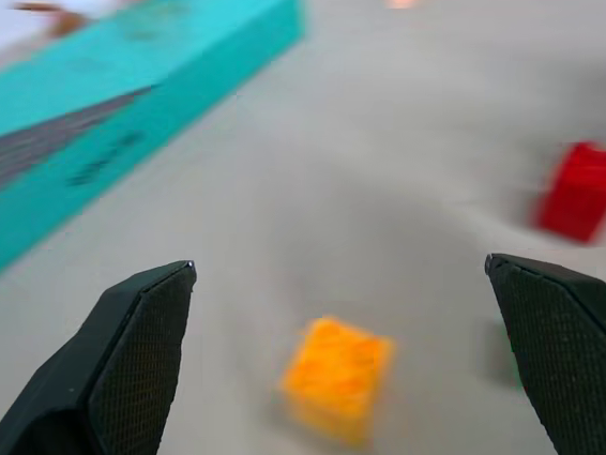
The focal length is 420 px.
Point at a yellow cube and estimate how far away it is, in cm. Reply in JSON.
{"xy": [334, 375], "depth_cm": 15.5}
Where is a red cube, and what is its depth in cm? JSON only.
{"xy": [594, 179], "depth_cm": 19.4}
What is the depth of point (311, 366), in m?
0.158
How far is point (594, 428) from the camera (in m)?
0.065
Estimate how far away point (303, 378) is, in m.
0.155
